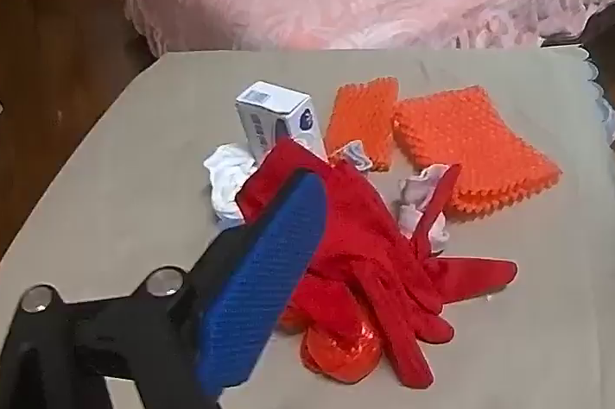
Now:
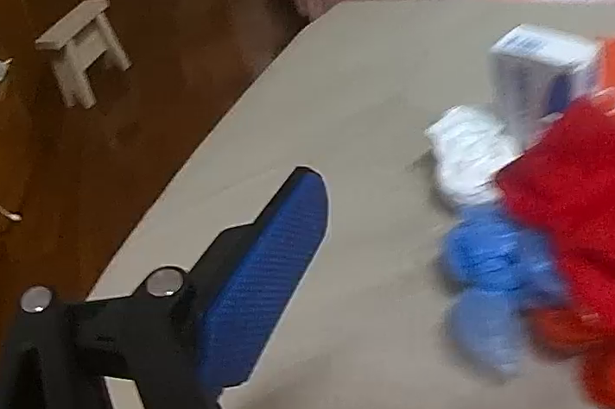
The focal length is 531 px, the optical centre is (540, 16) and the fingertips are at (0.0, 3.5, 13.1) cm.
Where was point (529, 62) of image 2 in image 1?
[259, 110]
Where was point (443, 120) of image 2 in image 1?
[213, 156]
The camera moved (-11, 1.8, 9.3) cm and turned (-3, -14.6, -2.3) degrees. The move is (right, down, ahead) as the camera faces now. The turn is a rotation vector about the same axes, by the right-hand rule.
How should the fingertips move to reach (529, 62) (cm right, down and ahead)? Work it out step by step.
In image 1: (259, 110)
Lens distortion: too large to triangulate
Depth ≈ 30.0 cm
Right of the camera = (x - centre x) · depth / focal length = (529 - 540) · 30.0 / 531 = -0.6 cm
Down from the camera = (y - centre y) · depth / focal length = (62 - 16) · 30.0 / 531 = 2.6 cm
Offset = (right, down, depth) - fingertips = (-0.6, 2.6, 30.0) - (0.0, 3.5, 13.1) = (-0.6, -0.9, 16.9) cm
Between the fingers? no
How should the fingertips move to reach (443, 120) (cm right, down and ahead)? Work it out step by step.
In image 1: (213, 156)
Lens distortion: too large to triangulate
Depth ≈ 34.0 cm
Right of the camera ≈ -6.4 cm
Down from the camera ≈ 6.8 cm
Offset = (right, down, depth) - fingertips = (-6.4, 6.8, 34.0) - (0.0, 3.5, 13.1) = (-6.4, 3.3, 20.9) cm
Between the fingers? no
